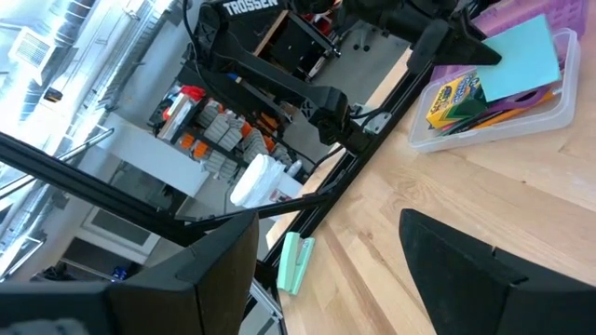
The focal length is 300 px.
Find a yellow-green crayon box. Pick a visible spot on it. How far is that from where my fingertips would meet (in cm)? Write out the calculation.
Where the fingertips would meet: at (328, 220), depth ≈ 10.9 cm
Yellow-green crayon box: at (460, 100), depth ≈ 42.6 cm
Forward = object depth - fingertip depth = 42.6 - 10.9 = 31.7 cm
Right of the fingertips ≈ 21.9 cm
Down from the fingertips ≈ -11.6 cm
Distance = √(forward² + right² + down²) = √(31.7² + 21.9² + (-11.6)²) = 40.2 cm
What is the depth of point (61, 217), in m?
4.746
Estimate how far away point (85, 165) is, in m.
4.932
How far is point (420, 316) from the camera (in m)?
0.358
